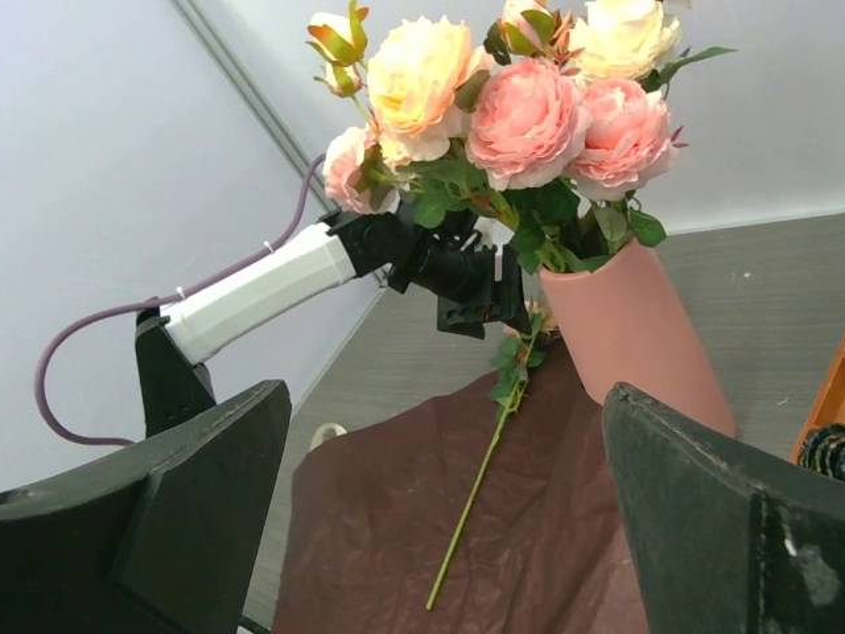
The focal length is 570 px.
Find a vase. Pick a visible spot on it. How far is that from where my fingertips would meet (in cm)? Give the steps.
Where the fingertips would meet: at (440, 393), depth: about 14.9 cm
Vase: at (629, 330), depth: about 45.2 cm
Ahead = object depth - fingertip depth = 45.2 - 14.9 = 30.3 cm
Right of the fingertips: about 14.3 cm
Down from the fingertips: about -1.3 cm
Total distance = sqrt(ahead^2 + right^2 + down^2) = sqrt(30.3^2 + 14.3^2 + (-1.3)^2) = 33.5 cm
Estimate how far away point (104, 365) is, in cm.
88.2
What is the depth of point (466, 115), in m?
0.317
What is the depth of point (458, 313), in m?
0.691
